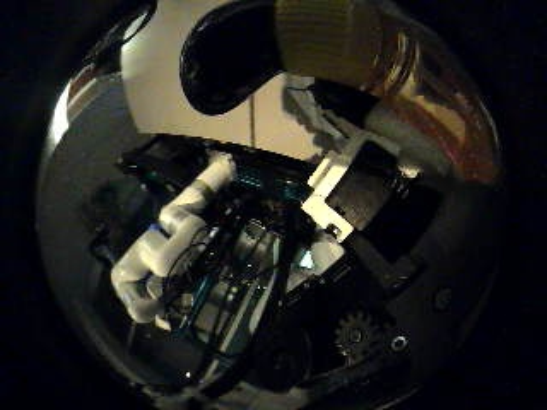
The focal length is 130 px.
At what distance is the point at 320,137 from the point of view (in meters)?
0.243

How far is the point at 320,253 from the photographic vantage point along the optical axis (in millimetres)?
299

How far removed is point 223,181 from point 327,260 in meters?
0.427

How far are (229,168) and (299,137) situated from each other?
1.031ft

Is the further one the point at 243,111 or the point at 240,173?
the point at 240,173

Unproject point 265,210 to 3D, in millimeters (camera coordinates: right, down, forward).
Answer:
(-38, 66, 930)

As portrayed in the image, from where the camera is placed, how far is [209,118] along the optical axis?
307mm

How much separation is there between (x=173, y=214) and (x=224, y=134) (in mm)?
272

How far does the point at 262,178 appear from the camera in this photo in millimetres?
468

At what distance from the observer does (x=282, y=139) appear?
0.923 ft

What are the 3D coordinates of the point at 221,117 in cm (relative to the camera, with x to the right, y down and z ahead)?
(-13.2, -22.6, 29.1)

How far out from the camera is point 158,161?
0.582m

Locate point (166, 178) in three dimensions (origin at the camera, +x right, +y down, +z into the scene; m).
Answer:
(-0.487, -0.109, 0.492)

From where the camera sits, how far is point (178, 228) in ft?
0.955

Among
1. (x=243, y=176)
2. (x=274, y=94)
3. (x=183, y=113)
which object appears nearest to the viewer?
(x=274, y=94)

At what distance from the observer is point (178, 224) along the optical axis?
296 mm

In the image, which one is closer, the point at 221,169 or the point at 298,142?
the point at 298,142

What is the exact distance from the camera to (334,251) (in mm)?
293

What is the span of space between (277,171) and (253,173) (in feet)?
0.322

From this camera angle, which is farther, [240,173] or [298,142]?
[240,173]

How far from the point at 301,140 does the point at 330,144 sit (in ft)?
0.209

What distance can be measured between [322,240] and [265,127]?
0.316 meters

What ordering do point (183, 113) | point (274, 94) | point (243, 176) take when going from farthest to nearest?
point (243, 176)
point (183, 113)
point (274, 94)
